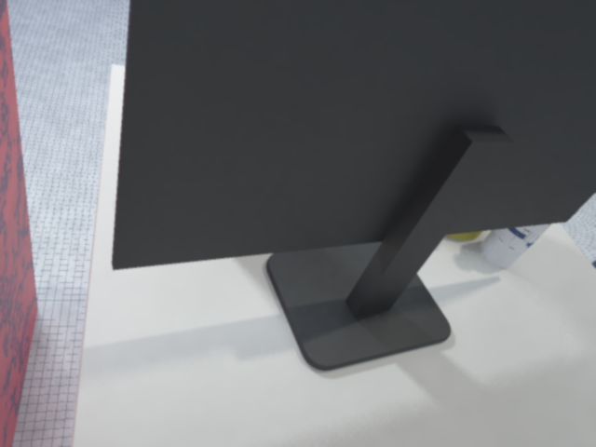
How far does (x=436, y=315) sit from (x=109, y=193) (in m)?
0.458

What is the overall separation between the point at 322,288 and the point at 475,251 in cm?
30.9

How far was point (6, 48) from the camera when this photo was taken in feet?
2.496

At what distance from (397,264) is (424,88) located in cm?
21.2

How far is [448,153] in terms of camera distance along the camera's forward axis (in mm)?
435

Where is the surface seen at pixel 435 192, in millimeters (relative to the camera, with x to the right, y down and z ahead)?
(130, -30, 453)

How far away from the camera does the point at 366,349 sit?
56.0 cm

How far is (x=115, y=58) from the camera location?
227.0cm

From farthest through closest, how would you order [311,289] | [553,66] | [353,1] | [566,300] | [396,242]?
[566,300] → [311,289] → [396,242] → [553,66] → [353,1]

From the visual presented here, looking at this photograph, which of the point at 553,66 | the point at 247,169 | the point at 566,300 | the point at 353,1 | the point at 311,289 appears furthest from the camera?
the point at 566,300

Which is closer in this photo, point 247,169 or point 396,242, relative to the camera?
point 247,169

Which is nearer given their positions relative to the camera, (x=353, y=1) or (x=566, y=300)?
(x=353, y=1)

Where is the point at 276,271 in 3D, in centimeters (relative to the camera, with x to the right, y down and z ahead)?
(-2.8, 6.0, 60.2)

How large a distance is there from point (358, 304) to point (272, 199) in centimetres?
22.7

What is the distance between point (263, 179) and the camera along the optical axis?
1.266ft

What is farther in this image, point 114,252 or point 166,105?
point 114,252

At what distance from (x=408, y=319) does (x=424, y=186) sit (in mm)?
218

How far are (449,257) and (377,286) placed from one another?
244 mm

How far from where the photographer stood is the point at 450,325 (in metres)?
0.631

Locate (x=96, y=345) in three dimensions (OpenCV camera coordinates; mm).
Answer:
(-200, 121, 475)

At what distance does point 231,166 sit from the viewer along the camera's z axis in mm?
362

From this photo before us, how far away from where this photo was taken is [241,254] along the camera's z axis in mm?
451

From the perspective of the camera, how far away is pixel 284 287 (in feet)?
1.930
